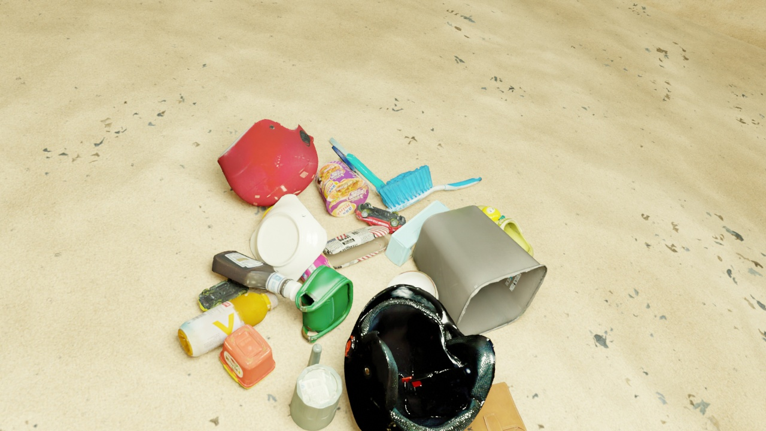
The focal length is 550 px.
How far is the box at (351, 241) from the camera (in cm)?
121.3
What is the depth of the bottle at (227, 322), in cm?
103.8
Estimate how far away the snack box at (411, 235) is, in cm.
126.6
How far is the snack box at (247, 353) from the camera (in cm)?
99.5
